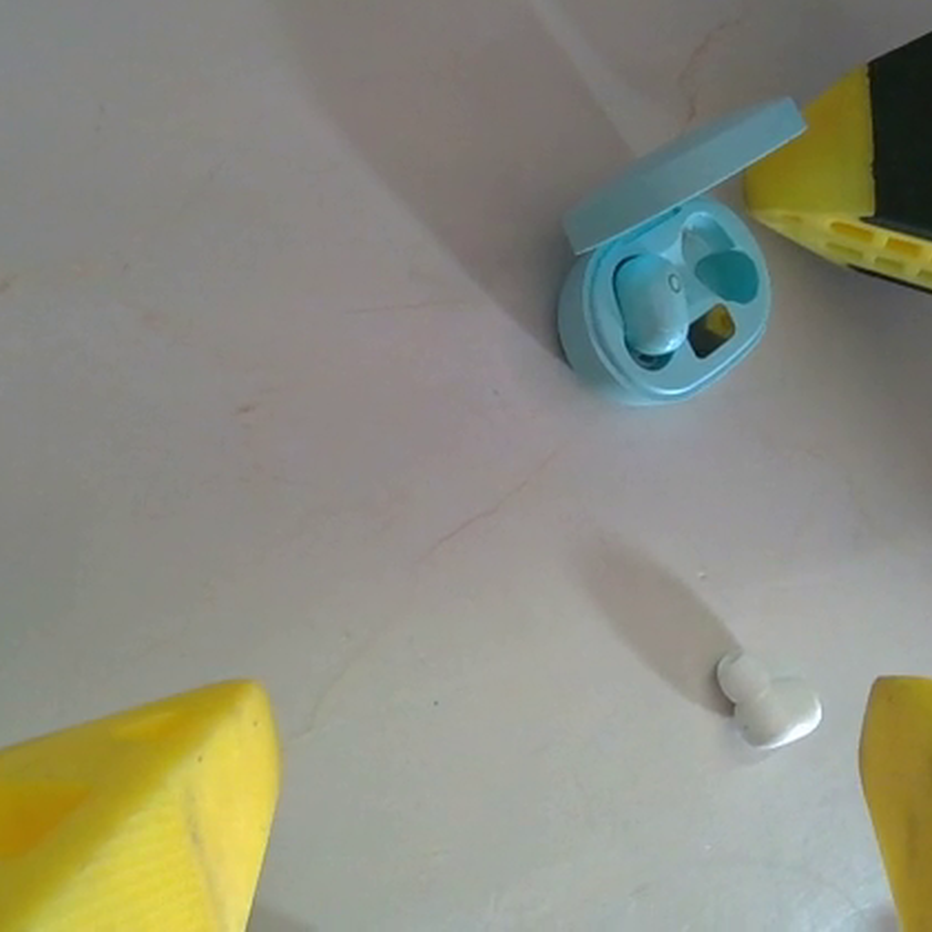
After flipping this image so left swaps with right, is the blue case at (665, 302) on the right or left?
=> left
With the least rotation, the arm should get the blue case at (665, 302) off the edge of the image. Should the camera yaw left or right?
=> left
